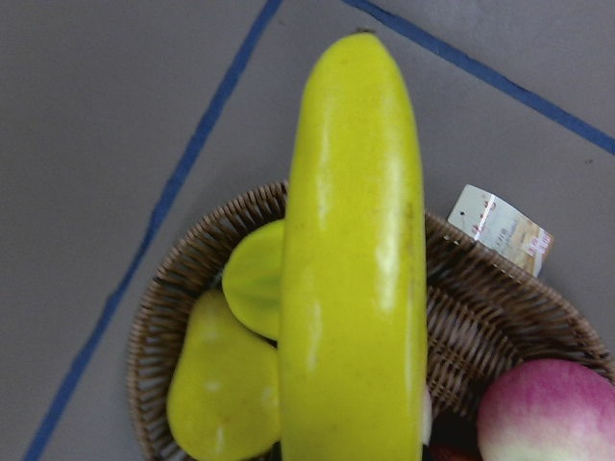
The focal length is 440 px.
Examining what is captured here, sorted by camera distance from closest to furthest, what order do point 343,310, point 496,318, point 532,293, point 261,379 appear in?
point 343,310 < point 261,379 < point 532,293 < point 496,318

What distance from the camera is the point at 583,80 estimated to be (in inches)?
12.09

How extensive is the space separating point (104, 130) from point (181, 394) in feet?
0.602

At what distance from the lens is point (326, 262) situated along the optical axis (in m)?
0.119

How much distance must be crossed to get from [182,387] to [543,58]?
312 millimetres

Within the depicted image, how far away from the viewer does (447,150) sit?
30.6 centimetres

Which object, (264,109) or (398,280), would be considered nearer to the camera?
(398,280)

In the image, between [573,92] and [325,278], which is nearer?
[325,278]

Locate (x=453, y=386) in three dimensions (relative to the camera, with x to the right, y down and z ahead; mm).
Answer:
(97, 106, 299)

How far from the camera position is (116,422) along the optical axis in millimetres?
304

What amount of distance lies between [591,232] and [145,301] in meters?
0.299

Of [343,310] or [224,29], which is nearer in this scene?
[343,310]

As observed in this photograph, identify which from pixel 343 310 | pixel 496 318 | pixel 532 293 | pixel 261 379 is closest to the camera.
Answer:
pixel 343 310

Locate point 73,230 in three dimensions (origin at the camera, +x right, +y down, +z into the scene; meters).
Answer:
(-0.160, 0.001, 0.301)

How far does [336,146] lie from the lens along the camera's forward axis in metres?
0.126

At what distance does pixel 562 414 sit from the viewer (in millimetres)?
230

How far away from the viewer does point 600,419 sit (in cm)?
22.6

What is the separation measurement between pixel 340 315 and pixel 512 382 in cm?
19.3

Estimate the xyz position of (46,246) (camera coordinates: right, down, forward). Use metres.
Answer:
(-0.178, 0.012, 0.301)

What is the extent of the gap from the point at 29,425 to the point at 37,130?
0.202m

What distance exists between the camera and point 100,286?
302mm

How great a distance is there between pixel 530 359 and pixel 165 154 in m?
0.282

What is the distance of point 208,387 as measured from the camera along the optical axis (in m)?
0.224
